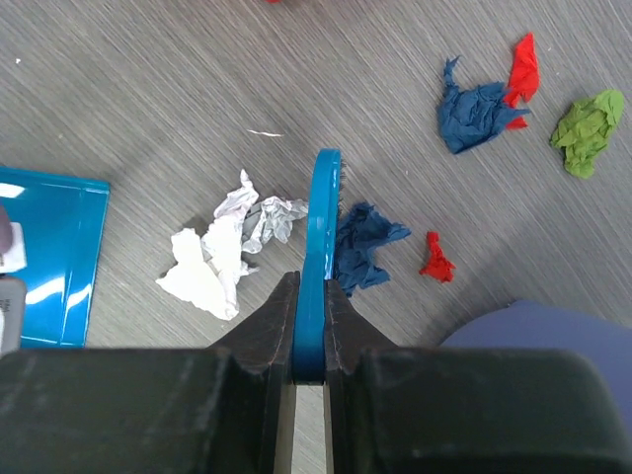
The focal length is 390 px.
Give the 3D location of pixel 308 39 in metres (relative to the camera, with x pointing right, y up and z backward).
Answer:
(-0.006, 0.139, -0.273)

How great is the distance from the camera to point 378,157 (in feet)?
0.974

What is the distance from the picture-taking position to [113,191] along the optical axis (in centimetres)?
26.2

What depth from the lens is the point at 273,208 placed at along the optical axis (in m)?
0.284

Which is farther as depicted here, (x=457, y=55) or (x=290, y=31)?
(x=457, y=55)

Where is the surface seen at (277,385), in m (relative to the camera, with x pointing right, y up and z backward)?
(-0.007, -0.026, -0.068)

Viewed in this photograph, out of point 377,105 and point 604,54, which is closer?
point 377,105

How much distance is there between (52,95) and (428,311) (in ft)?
1.038

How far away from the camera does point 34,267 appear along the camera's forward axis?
0.258 m

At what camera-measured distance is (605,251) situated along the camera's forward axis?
0.356 m

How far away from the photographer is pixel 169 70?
0.258 metres

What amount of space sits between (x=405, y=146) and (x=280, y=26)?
125 millimetres

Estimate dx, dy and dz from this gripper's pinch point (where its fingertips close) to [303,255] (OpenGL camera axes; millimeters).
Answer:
(-8, 4, -147)

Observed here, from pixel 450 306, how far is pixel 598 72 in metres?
0.234

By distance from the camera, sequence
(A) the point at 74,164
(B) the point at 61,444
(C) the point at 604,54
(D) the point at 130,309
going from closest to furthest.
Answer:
(B) the point at 61,444 → (A) the point at 74,164 → (D) the point at 130,309 → (C) the point at 604,54

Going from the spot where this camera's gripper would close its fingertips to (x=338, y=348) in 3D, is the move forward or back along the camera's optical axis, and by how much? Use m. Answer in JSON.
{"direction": "back", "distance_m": 0.071}

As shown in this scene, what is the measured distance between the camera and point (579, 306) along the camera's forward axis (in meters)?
0.359

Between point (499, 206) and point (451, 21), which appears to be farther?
point (499, 206)

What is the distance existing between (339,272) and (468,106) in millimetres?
155

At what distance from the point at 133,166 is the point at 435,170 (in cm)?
22.5

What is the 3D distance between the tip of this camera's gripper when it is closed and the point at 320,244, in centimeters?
1.5

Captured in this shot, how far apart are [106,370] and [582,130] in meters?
0.366

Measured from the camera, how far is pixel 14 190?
0.817 ft

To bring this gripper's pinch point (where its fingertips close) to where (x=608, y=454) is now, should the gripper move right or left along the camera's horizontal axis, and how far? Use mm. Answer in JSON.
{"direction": "right", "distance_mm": 25}

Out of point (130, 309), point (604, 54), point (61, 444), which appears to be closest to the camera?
point (61, 444)

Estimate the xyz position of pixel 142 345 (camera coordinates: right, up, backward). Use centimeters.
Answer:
(-12.9, -8.0, -28.3)

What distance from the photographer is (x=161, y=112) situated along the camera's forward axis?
261 millimetres
